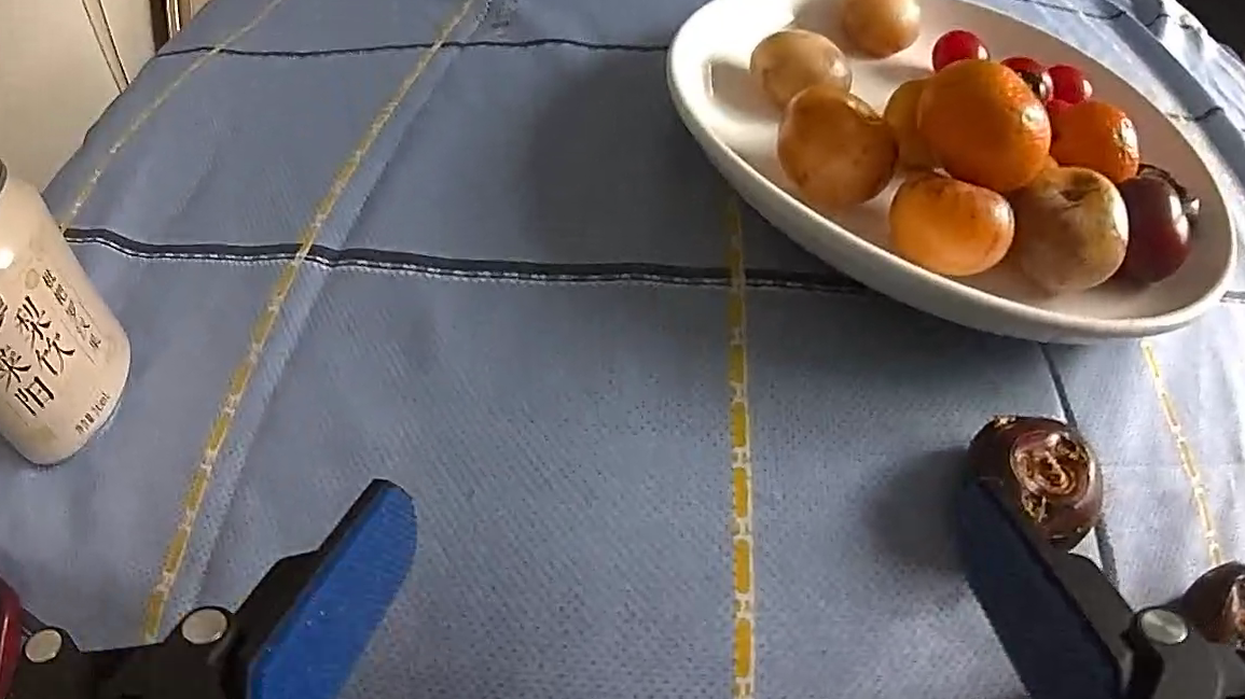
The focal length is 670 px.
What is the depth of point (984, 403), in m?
0.189
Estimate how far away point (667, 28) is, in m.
0.346
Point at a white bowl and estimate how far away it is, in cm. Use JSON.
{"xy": [732, 18], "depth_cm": 28.9}
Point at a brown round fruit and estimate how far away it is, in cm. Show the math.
Location: (833, 145)
Edges: (789, 103), (878, 192)
Size in the image = √((878 - 789)² + (192 - 103)²) = 126 px
Actual size ≈ 4.2 cm
Depth = focal length × actual size / size in the image = 670 × 4.2 / 126 = 22.3 cm
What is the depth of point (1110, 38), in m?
0.426
